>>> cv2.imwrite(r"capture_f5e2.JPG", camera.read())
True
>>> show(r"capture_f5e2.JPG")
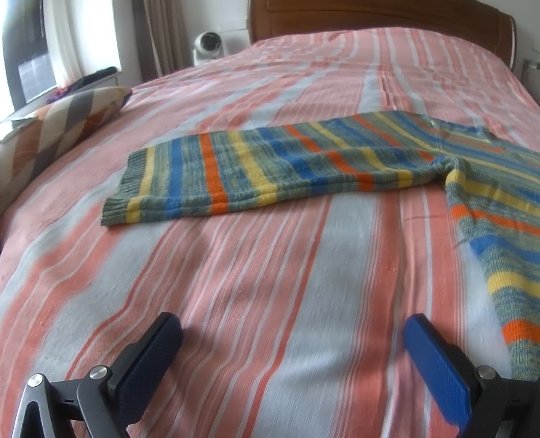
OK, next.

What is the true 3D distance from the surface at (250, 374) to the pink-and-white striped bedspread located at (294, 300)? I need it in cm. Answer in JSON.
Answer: {"estimate_cm": 3.6}
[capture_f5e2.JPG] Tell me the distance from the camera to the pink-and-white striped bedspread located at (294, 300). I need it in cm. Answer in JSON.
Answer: {"estimate_cm": 10.7}
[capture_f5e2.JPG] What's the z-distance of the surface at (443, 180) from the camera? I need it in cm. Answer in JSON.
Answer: {"estimate_cm": 16.3}
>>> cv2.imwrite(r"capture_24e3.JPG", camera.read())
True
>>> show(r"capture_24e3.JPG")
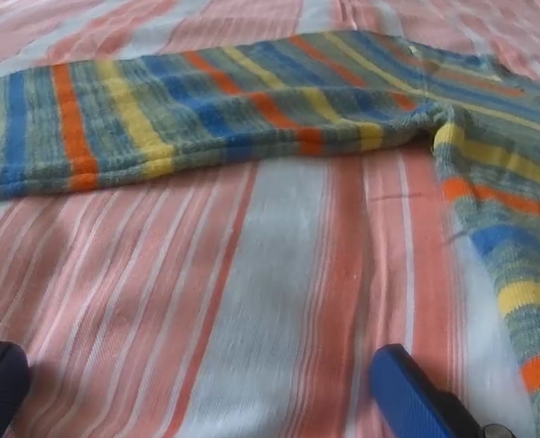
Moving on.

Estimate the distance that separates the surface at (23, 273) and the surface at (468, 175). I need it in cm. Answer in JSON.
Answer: {"estimate_cm": 17.1}
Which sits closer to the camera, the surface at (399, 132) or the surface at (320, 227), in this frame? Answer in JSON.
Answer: {"estimate": "surface at (320, 227)"}
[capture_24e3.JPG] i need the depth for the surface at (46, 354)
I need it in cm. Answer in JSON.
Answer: {"estimate_cm": 9.3}
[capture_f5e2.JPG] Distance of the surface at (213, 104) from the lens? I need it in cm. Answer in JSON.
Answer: {"estimate_cm": 34.9}
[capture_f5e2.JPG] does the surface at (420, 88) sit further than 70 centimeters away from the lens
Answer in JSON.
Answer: {"estimate": false}
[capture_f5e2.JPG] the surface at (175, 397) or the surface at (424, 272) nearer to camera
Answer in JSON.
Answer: {"estimate": "surface at (175, 397)"}
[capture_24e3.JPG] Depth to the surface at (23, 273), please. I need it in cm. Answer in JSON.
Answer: {"estimate_cm": 11.0}
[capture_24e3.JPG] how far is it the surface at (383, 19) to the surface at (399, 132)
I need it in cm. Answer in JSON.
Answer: {"estimate_cm": 24.5}
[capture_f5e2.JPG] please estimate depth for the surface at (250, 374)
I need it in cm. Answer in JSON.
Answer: {"estimate_cm": 8.4}
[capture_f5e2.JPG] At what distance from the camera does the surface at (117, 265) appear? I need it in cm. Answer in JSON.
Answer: {"estimate_cm": 12.8}
